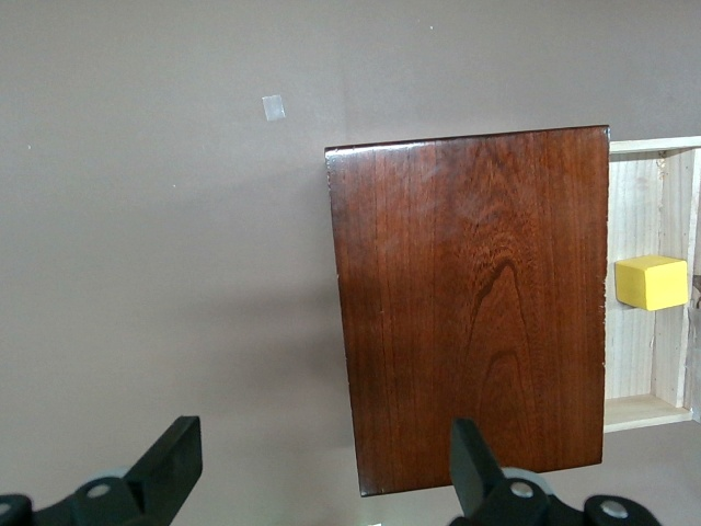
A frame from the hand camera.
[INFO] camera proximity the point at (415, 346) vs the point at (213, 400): The point at (415, 346).
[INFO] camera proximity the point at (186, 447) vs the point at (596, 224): The point at (186, 447).
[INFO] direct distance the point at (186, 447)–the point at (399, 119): 51 centimeters.
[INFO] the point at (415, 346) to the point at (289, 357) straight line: 26 centimeters.
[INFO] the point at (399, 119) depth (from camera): 56 centimeters.
